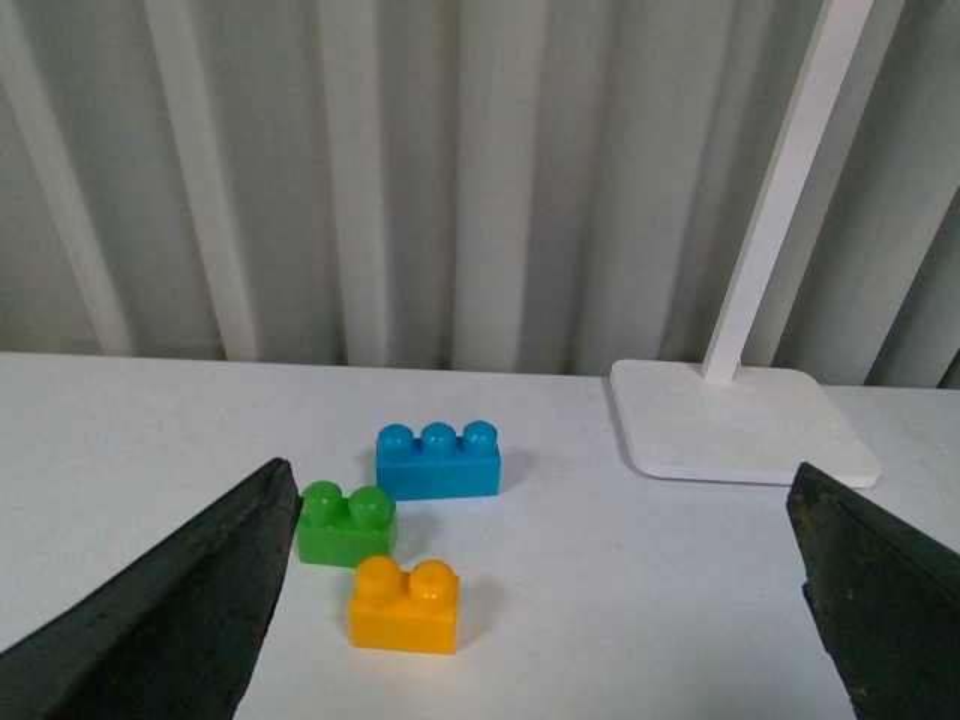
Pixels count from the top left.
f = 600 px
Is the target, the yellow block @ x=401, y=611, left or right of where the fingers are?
Left, as far as I can tell.
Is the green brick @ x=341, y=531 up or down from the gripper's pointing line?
Go down.
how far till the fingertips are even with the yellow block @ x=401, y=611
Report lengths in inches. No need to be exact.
Close to 6 in.
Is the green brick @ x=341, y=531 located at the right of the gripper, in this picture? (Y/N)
N.
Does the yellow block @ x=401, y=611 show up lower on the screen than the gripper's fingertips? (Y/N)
Y.
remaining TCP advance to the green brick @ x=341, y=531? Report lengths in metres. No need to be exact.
That'd be 0.21 m.
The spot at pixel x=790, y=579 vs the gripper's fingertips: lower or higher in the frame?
In the frame, the spot at pixel x=790, y=579 appears lower than the gripper's fingertips.
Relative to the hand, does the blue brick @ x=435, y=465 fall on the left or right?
I'd say left.
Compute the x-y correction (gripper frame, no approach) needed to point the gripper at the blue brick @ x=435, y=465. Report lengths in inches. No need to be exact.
The gripper should go 2 in to the left and 9 in down.
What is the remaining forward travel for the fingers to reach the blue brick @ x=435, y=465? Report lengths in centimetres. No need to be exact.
Approx. 28 cm.
